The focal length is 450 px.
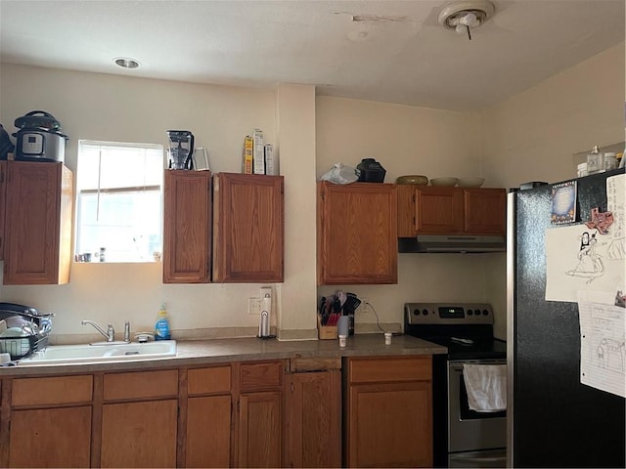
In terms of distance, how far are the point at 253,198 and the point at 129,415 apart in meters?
1.45

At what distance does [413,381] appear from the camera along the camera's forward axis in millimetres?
2818

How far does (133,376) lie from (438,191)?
91.2 inches

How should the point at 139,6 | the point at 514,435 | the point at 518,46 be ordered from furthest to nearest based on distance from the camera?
the point at 518,46 > the point at 139,6 > the point at 514,435

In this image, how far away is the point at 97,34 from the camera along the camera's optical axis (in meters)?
2.44

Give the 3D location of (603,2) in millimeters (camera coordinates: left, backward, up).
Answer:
(-1362, -2113, 1091)

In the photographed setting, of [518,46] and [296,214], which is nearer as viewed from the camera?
[518,46]

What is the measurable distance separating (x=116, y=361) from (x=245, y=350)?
71 cm

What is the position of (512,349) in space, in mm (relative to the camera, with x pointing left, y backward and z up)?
(-687, -1553, -397)

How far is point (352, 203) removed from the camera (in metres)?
3.11

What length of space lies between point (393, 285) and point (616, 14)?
2.13m

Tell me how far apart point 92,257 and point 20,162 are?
717mm

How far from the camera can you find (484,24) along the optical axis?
232 cm

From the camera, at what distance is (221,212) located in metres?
2.87

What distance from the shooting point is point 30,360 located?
2.41 m

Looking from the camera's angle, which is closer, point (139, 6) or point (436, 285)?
point (139, 6)

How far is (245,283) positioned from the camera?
10.3ft

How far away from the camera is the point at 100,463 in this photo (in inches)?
93.5

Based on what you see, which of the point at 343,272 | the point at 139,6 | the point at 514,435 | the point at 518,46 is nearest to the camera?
the point at 514,435

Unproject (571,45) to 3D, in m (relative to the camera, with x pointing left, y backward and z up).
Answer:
(-1.46, -2.53, 1.07)

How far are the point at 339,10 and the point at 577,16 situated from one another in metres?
1.18

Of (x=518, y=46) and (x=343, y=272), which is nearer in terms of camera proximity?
(x=518, y=46)

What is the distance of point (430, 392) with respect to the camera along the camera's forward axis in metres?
2.84
